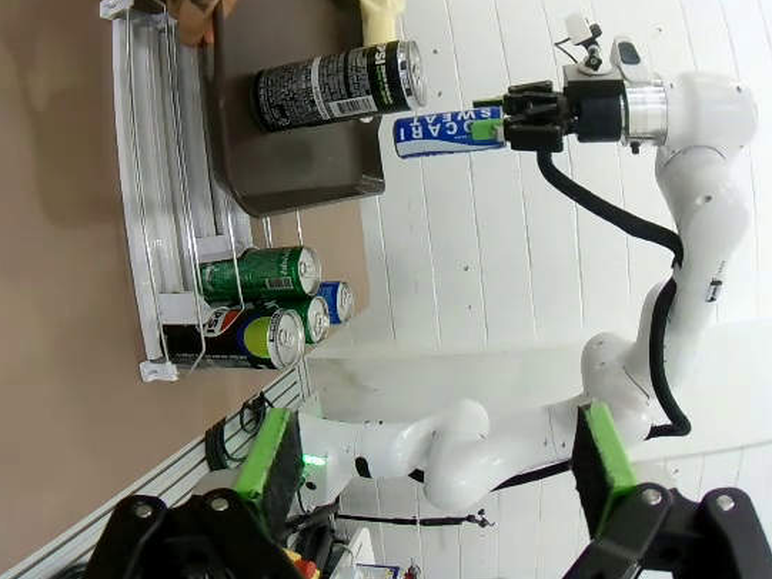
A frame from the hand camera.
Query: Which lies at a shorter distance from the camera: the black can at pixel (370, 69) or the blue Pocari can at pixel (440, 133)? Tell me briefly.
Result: the black can
